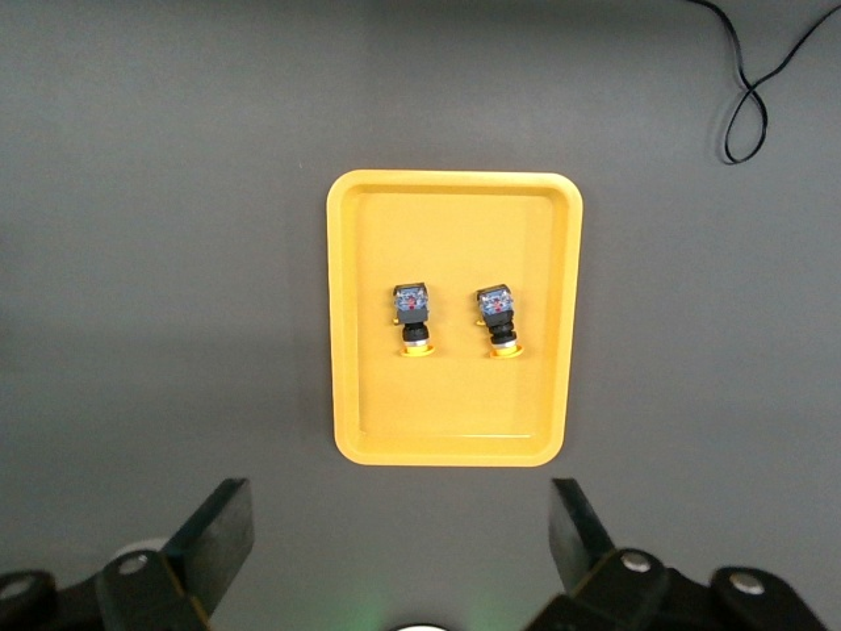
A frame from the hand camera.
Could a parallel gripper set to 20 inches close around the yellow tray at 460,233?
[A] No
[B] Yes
B
